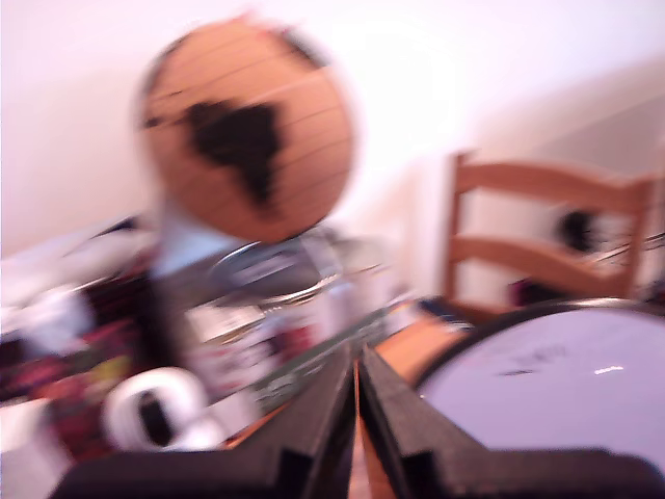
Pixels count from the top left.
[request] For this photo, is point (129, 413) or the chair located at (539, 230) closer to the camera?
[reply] Point (129, 413).
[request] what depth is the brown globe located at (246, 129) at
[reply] Approx. 44.9 centimeters.
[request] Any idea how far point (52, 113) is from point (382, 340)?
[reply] Approx. 50.6 centimeters.
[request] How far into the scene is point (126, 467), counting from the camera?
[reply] Approx. 5.6 centimeters.
